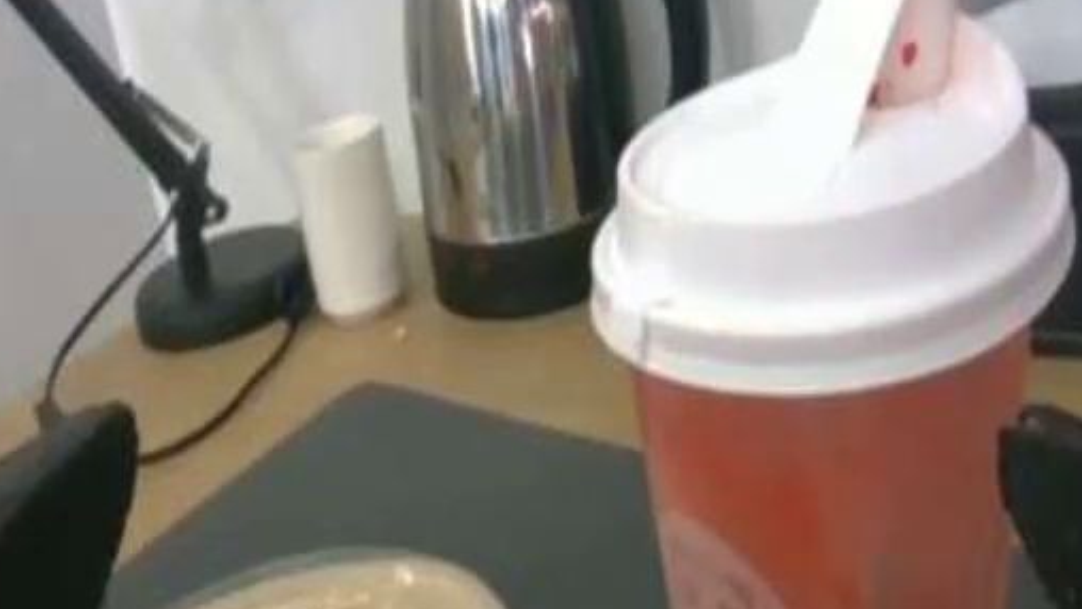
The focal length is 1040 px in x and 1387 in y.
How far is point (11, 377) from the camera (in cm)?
118.1
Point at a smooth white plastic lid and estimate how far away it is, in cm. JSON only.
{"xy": [757, 277], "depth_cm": 17.4}
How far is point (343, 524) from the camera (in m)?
0.539
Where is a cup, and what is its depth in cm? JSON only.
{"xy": [821, 335], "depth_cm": 16.6}
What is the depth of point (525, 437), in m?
0.565
